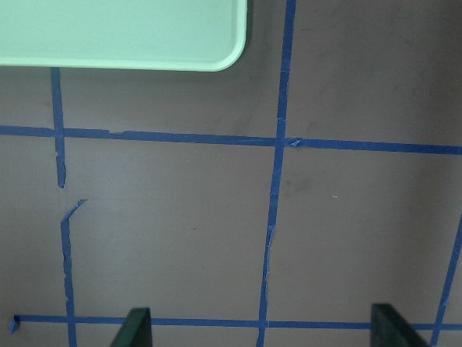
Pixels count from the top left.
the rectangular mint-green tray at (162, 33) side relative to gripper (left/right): Left
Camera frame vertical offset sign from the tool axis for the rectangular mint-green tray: Up
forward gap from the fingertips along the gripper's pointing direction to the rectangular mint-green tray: 22.5 cm
